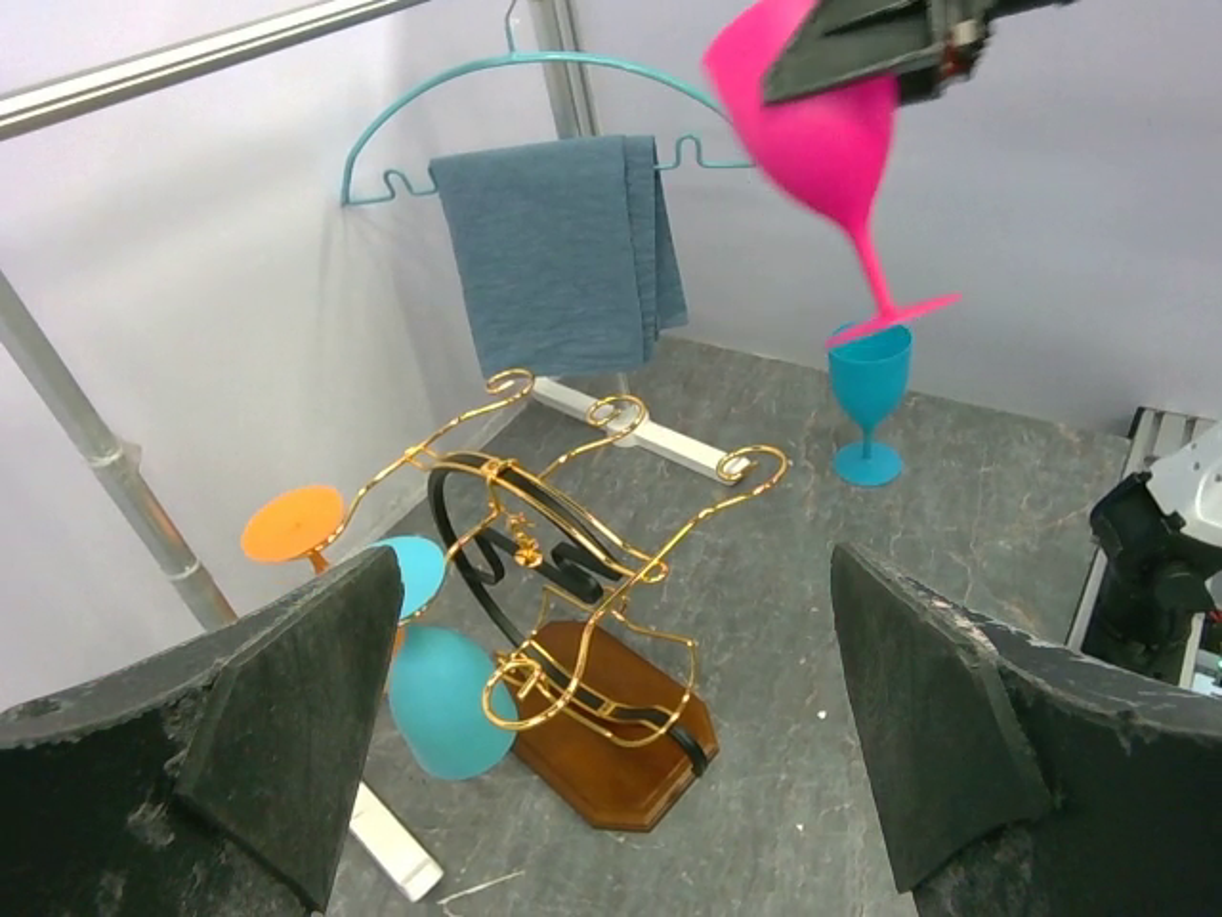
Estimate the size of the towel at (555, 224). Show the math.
Physical span ≈ 23.0 cm
Endpoints: (540, 145), (584, 373)
Apparent span = √((584 − 540)² + (373 − 145)²) = 232 px
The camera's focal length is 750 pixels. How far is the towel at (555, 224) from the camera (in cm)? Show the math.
Distance = focal length × physical span ÷ apparent span = 750 × 23.0 ÷ 232 = 74.4 cm
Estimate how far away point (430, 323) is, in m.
0.89
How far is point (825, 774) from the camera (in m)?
0.59
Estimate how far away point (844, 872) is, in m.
0.54
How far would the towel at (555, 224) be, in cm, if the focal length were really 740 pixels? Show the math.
Distance = focal length × physical span ÷ apparent span = 740 × 23.0 ÷ 232 = 73.4 cm
